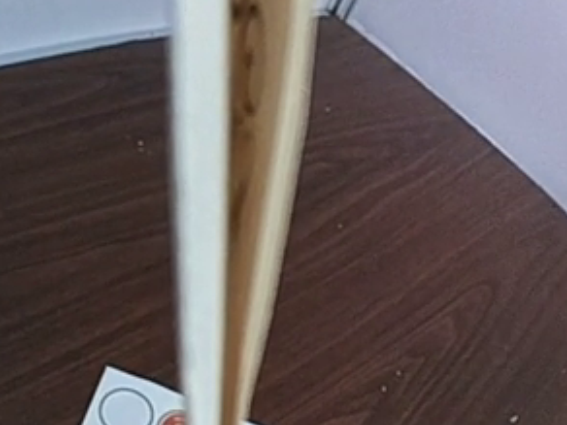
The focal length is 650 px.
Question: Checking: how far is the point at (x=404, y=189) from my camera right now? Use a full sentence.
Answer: The distance between the lens and the point at (x=404, y=189) is 0.662 meters.

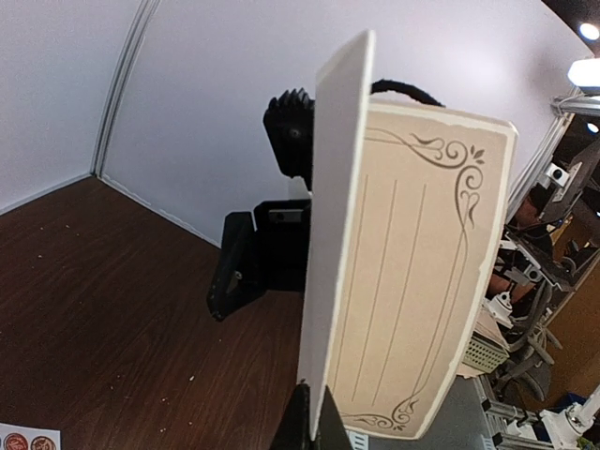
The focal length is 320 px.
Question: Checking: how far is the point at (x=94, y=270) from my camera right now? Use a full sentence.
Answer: The distance between the lens and the point at (x=94, y=270) is 0.487 meters.

